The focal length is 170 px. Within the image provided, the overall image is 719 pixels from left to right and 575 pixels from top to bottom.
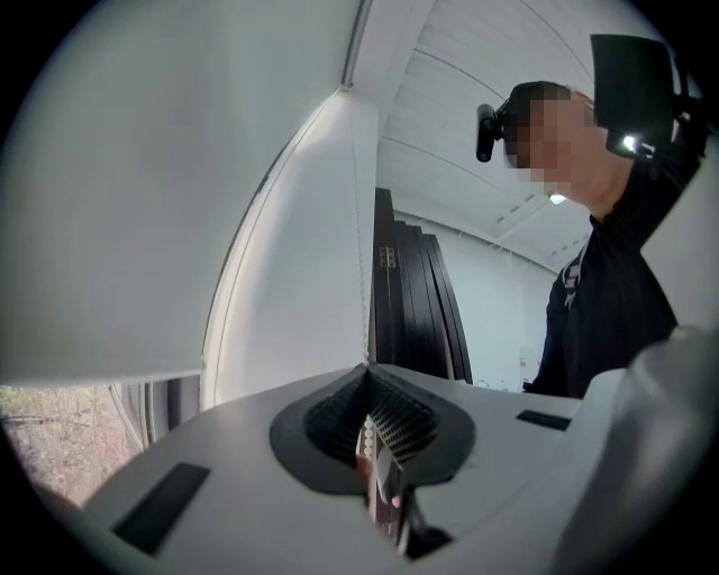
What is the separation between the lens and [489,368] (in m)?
1.472

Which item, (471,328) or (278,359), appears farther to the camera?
(471,328)

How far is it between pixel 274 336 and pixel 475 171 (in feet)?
6.552

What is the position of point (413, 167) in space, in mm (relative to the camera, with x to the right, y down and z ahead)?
(489, -1119, 1369)

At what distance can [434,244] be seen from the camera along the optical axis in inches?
23.11

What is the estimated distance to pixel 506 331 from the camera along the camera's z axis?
168.6 cm

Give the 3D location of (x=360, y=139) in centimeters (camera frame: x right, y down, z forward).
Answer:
(-0.6, -45.9, 43.2)

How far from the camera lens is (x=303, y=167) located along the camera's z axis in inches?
13.44

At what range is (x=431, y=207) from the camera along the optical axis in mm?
1752

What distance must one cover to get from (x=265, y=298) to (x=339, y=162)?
1.219 feet

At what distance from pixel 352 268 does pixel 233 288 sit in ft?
0.649

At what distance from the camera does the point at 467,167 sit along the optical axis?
125.5 cm

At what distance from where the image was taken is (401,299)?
0.358 meters

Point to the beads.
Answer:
(369, 432)

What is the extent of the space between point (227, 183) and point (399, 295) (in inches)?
15.34

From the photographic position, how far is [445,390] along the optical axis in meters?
0.069

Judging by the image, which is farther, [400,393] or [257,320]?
[257,320]

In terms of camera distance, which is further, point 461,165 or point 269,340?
point 461,165
